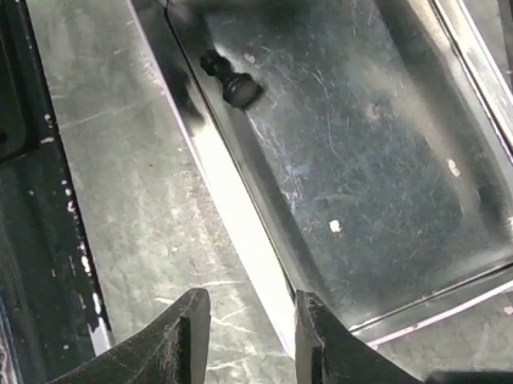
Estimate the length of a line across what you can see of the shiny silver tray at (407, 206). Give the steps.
True size ≈ 13.9 cm
Opposite edges: (212, 193), (492, 61)
Size in pixels = √((492 − 212)² + (193 − 61)²) = 310 px
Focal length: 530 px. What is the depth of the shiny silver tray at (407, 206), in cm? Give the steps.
Distance = focal length × true size ÷ size in pixels = 530 × 13.9 ÷ 310 = 23.8 cm
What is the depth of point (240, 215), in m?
0.259
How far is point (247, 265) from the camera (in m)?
0.258
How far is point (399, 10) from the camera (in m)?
0.237
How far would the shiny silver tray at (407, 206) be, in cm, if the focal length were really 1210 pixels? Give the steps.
Distance = focal length × true size ÷ size in pixels = 1210 × 13.9 ÷ 310 = 54.3 cm
